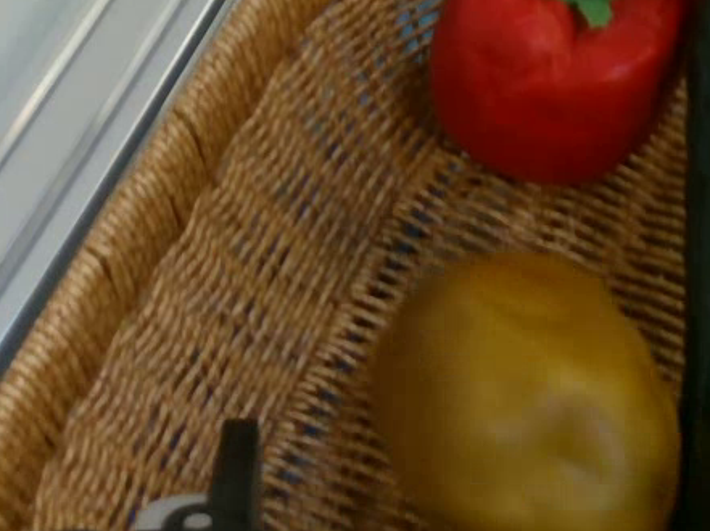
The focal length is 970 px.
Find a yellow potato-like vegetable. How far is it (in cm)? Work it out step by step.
Pixel: (528, 440)
Edges: (423, 516), (636, 329)
Span in the image = √((636 − 423)² + (516 − 329)²) = 283 px
True span ≈ 6.6 cm
Distance from the camera = focal length × true span ÷ span in the image = 970 × 6.6 ÷ 283 = 22.6 cm
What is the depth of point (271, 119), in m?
0.285
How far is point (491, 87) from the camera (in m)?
0.269
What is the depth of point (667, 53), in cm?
25.7
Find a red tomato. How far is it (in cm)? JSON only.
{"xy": [556, 36], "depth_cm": 25.8}
